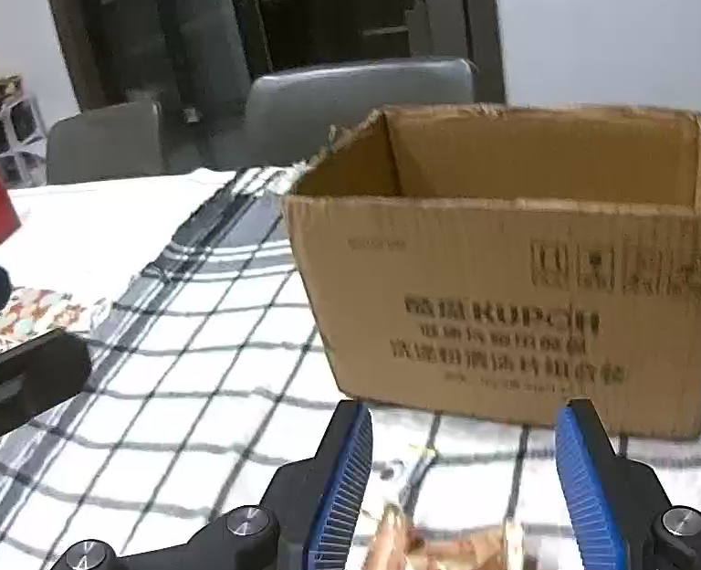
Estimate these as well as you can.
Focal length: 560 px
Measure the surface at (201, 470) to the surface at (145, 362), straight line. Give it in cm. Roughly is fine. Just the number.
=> 15
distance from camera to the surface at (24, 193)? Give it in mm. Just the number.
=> 1061
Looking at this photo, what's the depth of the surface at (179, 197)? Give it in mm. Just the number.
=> 776
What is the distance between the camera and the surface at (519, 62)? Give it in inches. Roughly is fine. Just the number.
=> 50
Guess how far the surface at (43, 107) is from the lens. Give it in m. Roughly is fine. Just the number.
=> 2.00
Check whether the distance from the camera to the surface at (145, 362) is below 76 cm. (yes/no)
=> Yes.
